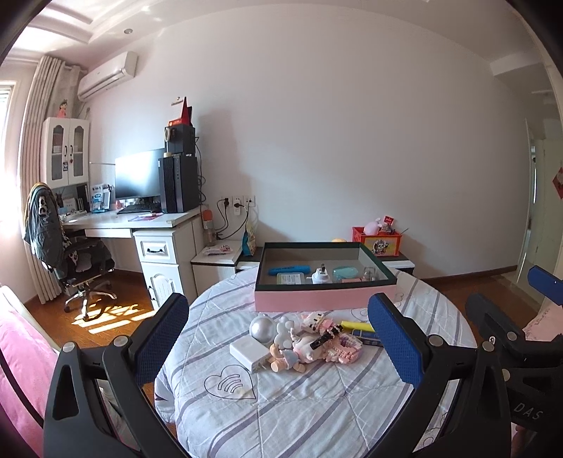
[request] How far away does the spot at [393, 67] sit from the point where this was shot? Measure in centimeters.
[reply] About 123.1 centimeters.
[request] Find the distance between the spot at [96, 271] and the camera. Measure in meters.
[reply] About 1.247 meters.
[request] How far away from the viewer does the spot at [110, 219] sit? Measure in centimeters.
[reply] About 126.6 centimeters.
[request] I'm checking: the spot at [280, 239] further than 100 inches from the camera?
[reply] No.
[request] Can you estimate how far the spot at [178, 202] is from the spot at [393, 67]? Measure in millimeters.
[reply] About 2008 millimeters.
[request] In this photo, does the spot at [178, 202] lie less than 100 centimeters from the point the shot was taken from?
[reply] No.
